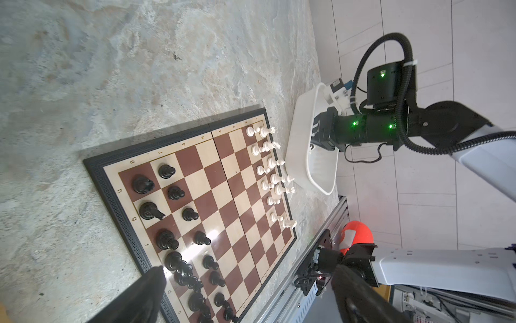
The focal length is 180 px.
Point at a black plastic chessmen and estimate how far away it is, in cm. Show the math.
Position in the image: (142, 184)
Opposite edges: (134, 180), (150, 190)
Apparent size = sqrt((150 - 134)^2 + (190 - 180)^2) = 19 px
Real size: about 1.9 cm
Distance = focal length * real size / apparent size = 180 * 1.9 / 19 = 18.0 cm
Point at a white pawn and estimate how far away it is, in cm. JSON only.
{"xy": [271, 201], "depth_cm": 35.0}
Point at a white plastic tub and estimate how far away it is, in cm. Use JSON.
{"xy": [305, 166], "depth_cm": 37.4}
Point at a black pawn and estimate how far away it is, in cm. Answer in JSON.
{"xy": [167, 171], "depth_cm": 20.2}
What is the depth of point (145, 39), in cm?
22.3
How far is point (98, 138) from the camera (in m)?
0.19
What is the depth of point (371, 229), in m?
0.71
